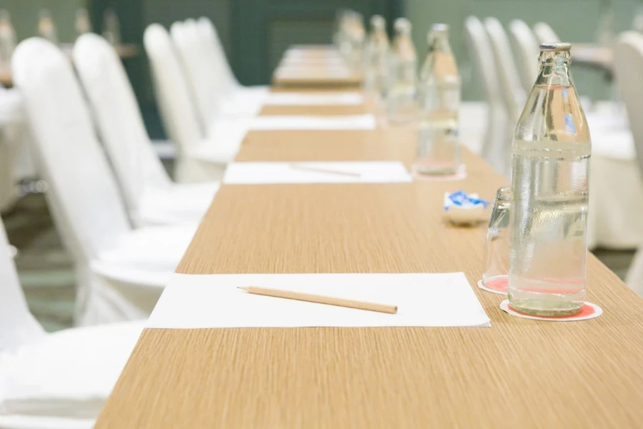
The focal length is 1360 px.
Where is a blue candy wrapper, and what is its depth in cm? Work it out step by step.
Location: (464, 200)
Opposite edges: (444, 199), (489, 202)
Apparent size = √((489 - 444)² + (202 - 199)²) = 45 px
Physical size ≈ 5.2 cm
Depth = focal length × physical size / apparent size = 1360 × 5.2 / 45 = 157.2 cm
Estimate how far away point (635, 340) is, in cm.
117.2
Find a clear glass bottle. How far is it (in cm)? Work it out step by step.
Location: (549, 193)
Opposite edges: (546, 315), (557, 43)
Apparent size = √((557 - 546)² + (315 - 43)²) = 272 px
Physical size ≈ 24.7 cm
Depth = focal length × physical size / apparent size = 1360 × 24.7 / 272 = 123.5 cm
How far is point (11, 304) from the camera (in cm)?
169.0
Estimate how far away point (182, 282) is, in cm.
133.3
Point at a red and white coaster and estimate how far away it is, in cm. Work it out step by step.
Location: (580, 316)
Opposite edges: (500, 309), (602, 313)
Apparent size = √((602 - 500)² + (313 - 309)²) = 102 px
Physical size ≈ 9.4 cm
Depth = focal length × physical size / apparent size = 1360 × 9.4 / 102 = 125.3 cm
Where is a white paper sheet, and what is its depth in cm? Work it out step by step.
Location: (290, 312)
Opposite edges: (156, 307), (476, 298)
Apparent size = √((476 - 156)² + (307 - 298)²) = 320 px
Physical size ≈ 29.9 cm
Depth = focal length × physical size / apparent size = 1360 × 29.9 / 320 = 127.1 cm
